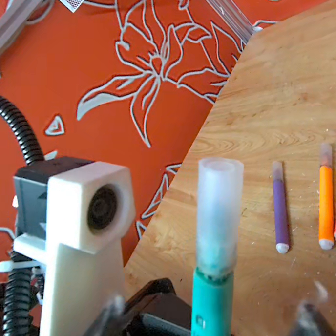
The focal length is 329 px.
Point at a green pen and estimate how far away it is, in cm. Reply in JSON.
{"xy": [209, 333], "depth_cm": 11.7}
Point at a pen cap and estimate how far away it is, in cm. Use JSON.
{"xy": [219, 206], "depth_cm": 10.9}
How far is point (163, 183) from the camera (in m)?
0.773
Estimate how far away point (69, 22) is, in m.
0.672
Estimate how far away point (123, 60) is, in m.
0.731
